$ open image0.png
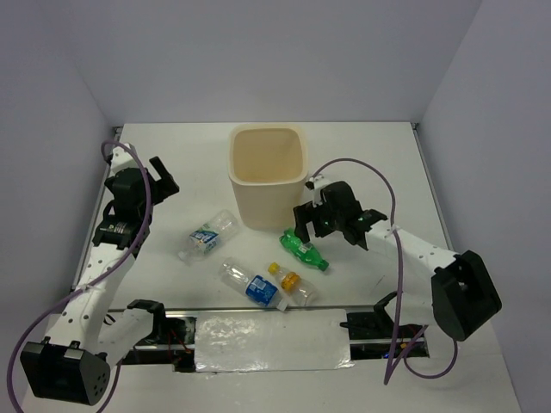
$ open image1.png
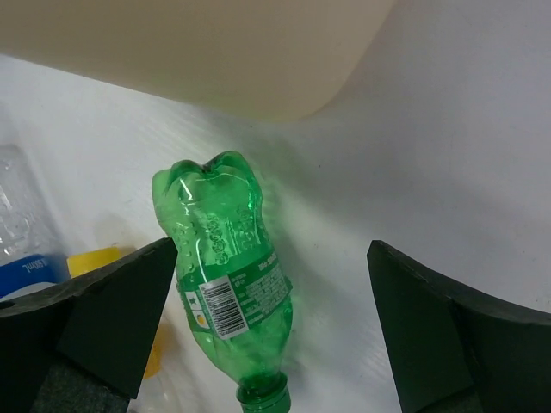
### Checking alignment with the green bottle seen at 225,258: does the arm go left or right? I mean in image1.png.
Left.

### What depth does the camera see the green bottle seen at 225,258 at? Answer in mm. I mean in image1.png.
Around 173 millimeters.

